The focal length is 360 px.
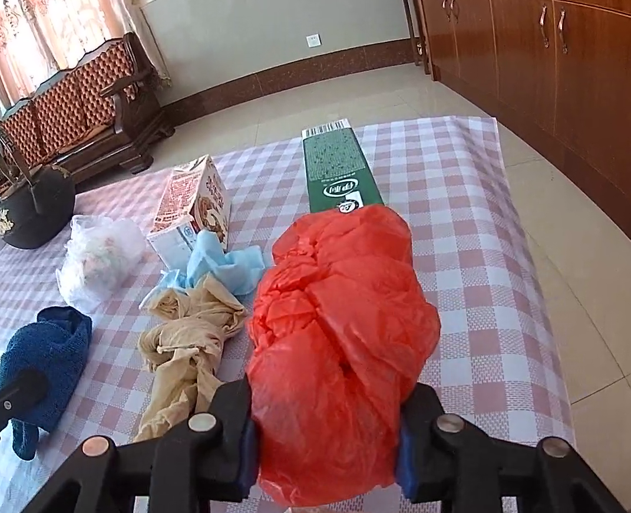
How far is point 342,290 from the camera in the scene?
9.4 centimetres

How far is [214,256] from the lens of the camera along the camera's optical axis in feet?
0.64

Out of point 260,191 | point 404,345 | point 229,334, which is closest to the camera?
point 404,345

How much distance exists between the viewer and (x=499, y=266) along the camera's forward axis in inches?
7.32

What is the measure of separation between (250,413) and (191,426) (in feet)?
0.05

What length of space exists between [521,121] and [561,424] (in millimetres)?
1297

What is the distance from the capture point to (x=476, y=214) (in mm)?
223

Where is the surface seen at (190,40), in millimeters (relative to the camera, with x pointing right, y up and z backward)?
(-874, 1491, -2079)

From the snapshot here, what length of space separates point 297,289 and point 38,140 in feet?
10.25

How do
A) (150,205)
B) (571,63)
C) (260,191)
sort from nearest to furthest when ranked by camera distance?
(260,191) → (150,205) → (571,63)

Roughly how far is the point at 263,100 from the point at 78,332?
2.40 meters

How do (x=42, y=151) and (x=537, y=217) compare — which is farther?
(x=42, y=151)

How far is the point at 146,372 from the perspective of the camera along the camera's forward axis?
0.20 m

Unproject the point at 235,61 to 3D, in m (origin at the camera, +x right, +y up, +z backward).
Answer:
(-0.561, 1.353, -2.216)

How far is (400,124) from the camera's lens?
1.186 ft

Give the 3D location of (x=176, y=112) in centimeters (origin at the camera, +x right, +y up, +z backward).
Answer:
(-103.6, 107.1, -240.3)

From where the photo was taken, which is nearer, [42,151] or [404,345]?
[404,345]

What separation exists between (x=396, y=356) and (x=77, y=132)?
112.01 inches

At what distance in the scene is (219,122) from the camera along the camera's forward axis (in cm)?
220.6

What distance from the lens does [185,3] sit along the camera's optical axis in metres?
1.89

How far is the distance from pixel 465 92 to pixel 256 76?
1454mm

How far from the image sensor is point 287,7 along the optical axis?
1984mm
